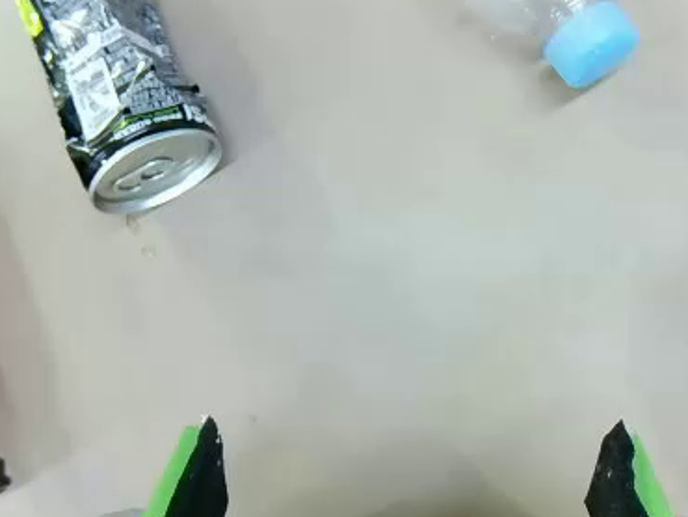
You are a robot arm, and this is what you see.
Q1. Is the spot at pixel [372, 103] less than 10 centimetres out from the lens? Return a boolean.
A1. False

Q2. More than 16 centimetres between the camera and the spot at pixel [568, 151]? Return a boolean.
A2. True

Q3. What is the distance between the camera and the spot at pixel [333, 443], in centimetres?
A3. 24.2 centimetres

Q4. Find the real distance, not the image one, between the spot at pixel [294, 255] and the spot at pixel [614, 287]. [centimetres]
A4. 11.9 centimetres

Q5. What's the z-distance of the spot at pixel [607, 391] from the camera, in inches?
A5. 9.0 inches

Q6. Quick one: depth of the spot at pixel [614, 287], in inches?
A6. 9.1 inches

